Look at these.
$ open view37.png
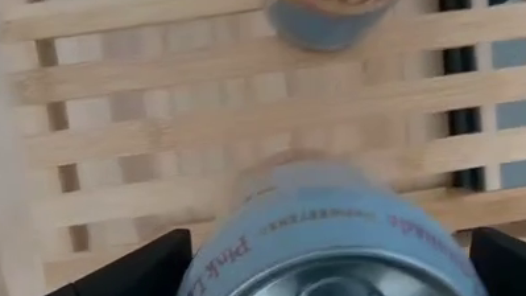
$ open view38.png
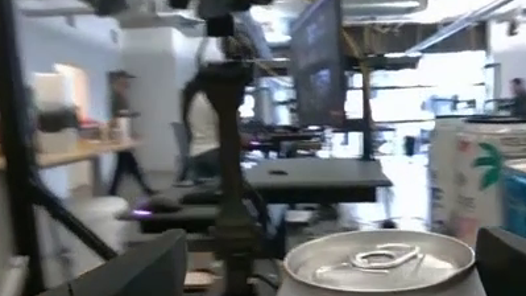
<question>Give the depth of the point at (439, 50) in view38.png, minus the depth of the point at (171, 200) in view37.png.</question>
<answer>5180 millimeters</answer>
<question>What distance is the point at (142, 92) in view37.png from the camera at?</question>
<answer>189 millimeters</answer>
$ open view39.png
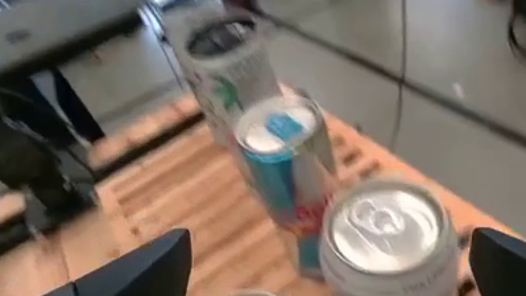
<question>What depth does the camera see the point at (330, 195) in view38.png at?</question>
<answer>1095 millimeters</answer>
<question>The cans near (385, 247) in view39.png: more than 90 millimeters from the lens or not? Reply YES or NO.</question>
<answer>YES</answer>
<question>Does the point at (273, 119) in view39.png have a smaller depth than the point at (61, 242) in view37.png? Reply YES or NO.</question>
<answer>NO</answer>
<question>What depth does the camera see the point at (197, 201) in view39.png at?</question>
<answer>431 millimeters</answer>
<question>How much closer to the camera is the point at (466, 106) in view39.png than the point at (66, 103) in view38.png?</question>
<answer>933 millimeters</answer>
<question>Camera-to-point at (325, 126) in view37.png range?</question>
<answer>185 millimeters</answer>
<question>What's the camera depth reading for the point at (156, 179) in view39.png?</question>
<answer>479 millimeters</answer>
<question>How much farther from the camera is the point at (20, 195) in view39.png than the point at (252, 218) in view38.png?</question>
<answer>109 millimeters</answer>
